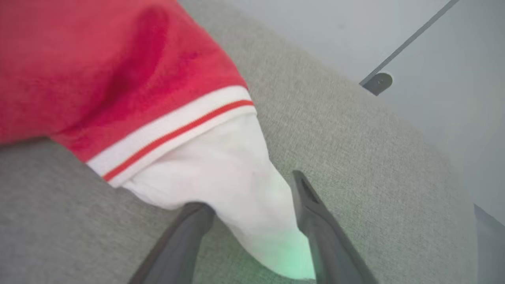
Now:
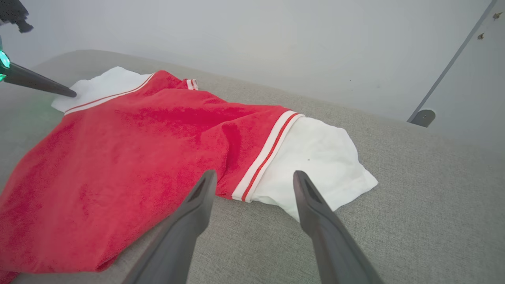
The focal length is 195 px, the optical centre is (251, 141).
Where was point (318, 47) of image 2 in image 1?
out of view
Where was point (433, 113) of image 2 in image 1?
[391, 78]
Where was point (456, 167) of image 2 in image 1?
[392, 162]
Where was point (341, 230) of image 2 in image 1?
on the gripper
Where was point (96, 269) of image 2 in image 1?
out of view
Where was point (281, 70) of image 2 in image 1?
out of view
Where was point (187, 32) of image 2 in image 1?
out of view
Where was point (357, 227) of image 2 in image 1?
[208, 253]
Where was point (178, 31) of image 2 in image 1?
out of view
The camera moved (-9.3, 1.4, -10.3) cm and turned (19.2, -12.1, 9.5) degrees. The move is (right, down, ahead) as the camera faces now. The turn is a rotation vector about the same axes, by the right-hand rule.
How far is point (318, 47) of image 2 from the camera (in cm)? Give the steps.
Same point in image 1: out of view, so can't triangulate
Depth: about 43.4 cm
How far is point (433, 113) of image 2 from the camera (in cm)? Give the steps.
Same point in image 1: (391, 78)
Lens distortion: too large to triangulate
Depth: about 43.5 cm
